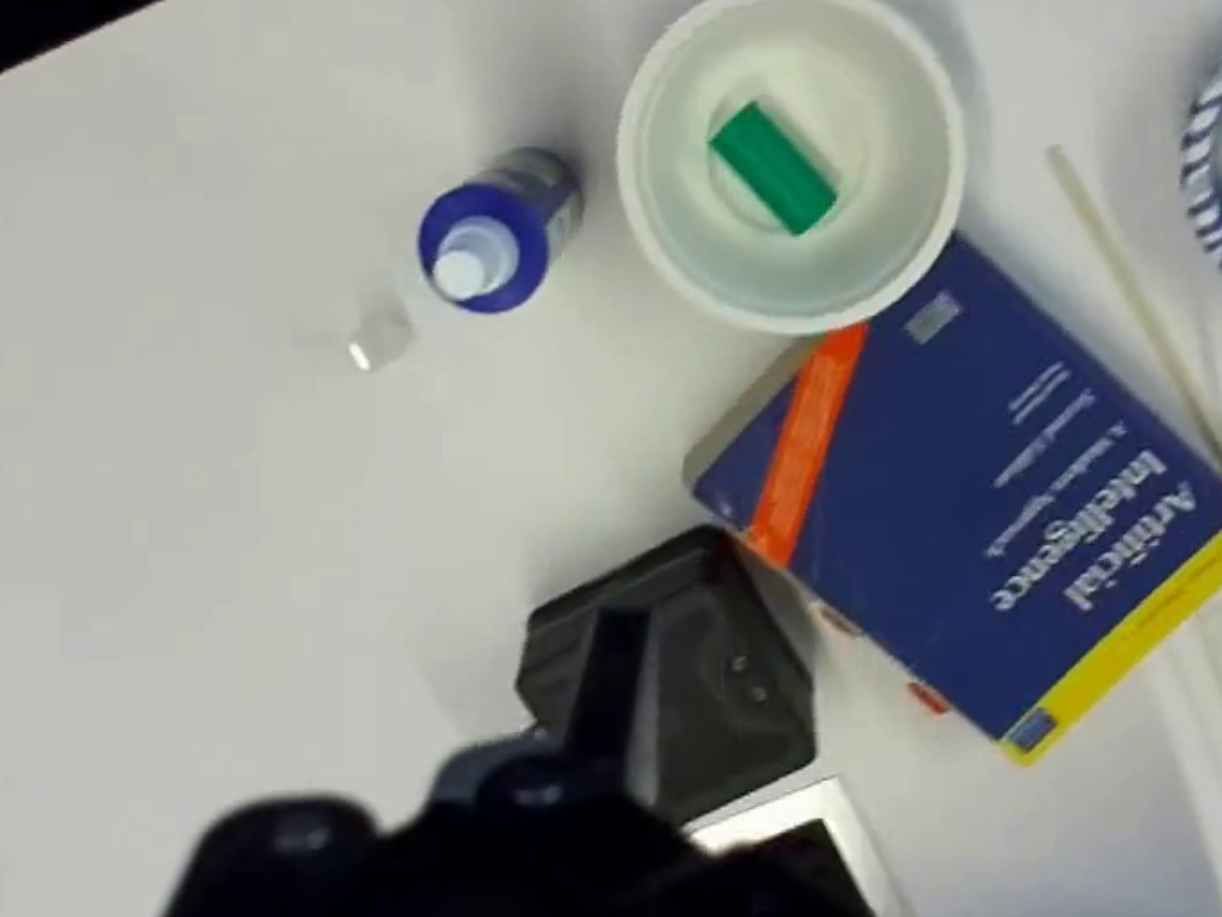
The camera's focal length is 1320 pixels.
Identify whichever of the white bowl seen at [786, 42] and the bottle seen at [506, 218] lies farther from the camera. The white bowl
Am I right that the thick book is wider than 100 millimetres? Yep
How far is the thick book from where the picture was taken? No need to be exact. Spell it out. Six hundred fifty-four millimetres
